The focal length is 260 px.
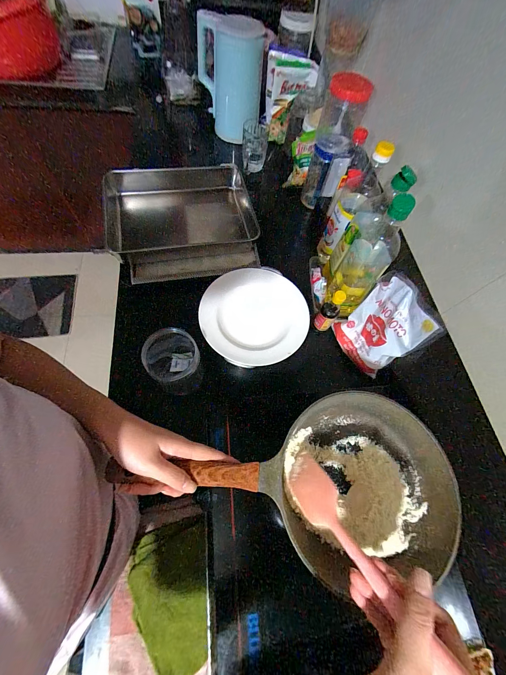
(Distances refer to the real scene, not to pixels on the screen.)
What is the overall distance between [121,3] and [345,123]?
5.116 feet

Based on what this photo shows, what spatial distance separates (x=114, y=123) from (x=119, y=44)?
1.736 ft

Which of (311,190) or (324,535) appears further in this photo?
(311,190)

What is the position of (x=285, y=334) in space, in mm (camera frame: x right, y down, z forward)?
(65, -6, 519)

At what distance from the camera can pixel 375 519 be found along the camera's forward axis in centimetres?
35.0

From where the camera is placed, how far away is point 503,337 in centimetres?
43.1

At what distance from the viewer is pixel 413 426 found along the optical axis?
40.4 centimetres

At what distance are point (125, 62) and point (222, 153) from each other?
0.835 metres

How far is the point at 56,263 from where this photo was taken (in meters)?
1.698

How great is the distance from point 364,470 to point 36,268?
209.4cm

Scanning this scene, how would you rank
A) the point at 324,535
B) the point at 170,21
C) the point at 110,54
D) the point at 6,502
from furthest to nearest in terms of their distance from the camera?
the point at 110,54 → the point at 170,21 → the point at 324,535 → the point at 6,502

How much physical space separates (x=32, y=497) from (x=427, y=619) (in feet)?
1.017

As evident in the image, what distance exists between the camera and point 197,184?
0.770 m

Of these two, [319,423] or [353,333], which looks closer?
[319,423]

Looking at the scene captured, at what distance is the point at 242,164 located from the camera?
2.926ft

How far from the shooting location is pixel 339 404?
417 millimetres

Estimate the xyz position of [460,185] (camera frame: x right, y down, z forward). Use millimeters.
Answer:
(342, -249, 427)

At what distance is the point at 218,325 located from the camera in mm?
509

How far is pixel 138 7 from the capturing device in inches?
45.02

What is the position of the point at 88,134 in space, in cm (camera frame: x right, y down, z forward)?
(-72.0, -88.5, 113.7)

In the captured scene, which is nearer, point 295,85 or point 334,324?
point 334,324

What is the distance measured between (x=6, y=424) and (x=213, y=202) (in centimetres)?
77.4

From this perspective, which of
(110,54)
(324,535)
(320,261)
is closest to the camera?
(324,535)
